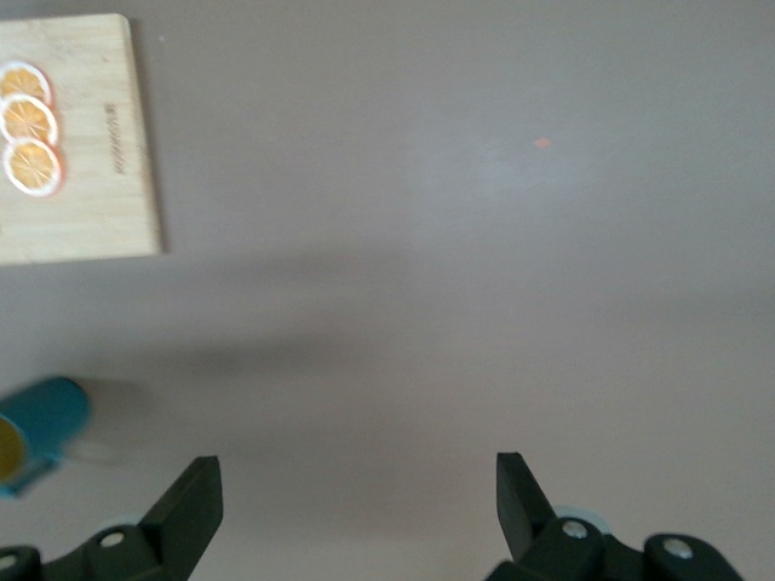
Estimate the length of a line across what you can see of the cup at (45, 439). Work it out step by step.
Real size ~ 9.9 cm
Edge pixels: (45, 379), (45, 473)
Apparent size = 473 - 379 = 94 px
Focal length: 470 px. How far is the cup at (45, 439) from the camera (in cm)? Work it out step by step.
Distance from the camera = focal length * real size / apparent size = 470 * 9.9 / 94 = 49.5 cm
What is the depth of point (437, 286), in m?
0.498
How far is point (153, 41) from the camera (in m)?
0.471
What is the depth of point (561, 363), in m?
0.505
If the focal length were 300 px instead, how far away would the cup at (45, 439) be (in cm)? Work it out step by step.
Distance from the camera = focal length * real size / apparent size = 300 * 9.9 / 94 = 31.6 cm
